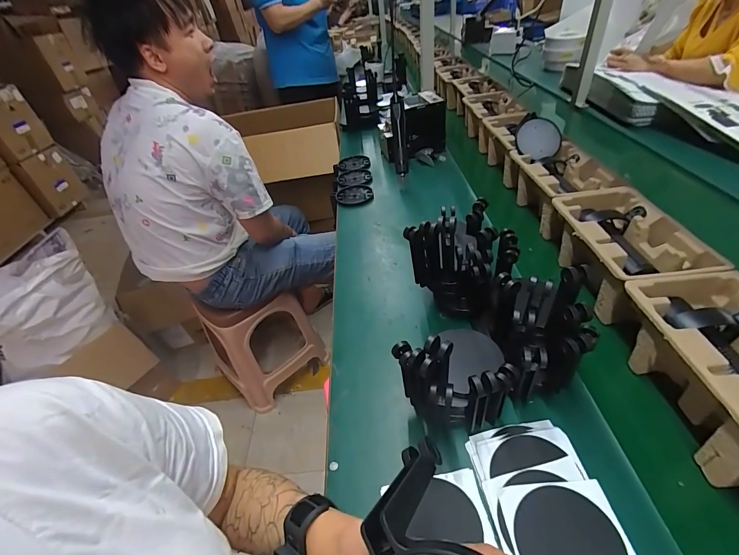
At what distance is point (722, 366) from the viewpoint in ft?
1.165

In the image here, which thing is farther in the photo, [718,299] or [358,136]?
[358,136]

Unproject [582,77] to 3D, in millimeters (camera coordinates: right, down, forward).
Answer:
(746, -700, 1203)

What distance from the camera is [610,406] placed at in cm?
50.1

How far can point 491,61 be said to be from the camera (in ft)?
7.597

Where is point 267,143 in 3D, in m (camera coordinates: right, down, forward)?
(-0.381, -0.498, 1.283)

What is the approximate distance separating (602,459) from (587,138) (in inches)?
51.85

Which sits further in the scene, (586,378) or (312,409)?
(312,409)

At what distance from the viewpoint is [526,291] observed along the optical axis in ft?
1.269

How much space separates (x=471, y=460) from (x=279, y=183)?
46.57 inches

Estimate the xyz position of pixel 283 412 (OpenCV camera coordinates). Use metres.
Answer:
(-0.318, 0.502, 1.277)

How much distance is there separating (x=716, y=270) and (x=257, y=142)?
131.2 cm

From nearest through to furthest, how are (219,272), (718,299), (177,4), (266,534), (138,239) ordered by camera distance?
1. (266,534)
2. (718,299)
3. (177,4)
4. (138,239)
5. (219,272)

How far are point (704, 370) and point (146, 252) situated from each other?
108.5 cm

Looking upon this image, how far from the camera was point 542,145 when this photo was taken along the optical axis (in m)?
0.769

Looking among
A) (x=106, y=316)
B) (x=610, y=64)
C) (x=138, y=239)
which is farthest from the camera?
(x=610, y=64)

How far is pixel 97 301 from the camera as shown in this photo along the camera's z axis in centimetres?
111.5

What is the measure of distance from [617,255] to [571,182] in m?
0.294

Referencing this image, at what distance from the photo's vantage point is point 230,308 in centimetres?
105.8

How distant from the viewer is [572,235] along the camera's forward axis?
1.863ft

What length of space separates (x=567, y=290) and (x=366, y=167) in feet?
2.564

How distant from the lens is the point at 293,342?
60.81 inches

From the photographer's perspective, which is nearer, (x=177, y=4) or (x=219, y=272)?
(x=177, y=4)
